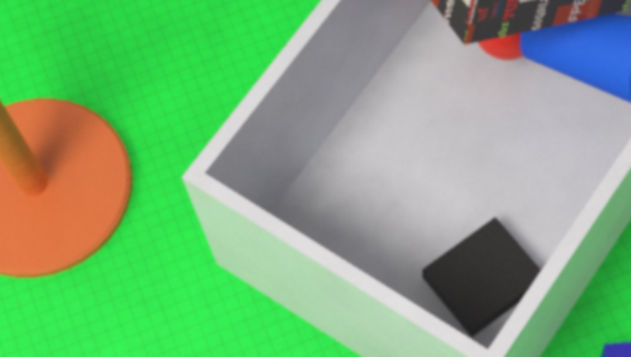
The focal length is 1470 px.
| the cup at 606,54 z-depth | 113cm |
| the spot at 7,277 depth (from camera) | 121cm |
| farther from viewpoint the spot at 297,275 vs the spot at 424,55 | the spot at 424,55 |
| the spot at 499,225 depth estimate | 117cm |
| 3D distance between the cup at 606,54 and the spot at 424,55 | 19cm |
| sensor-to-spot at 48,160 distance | 124cm |
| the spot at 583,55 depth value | 114cm |
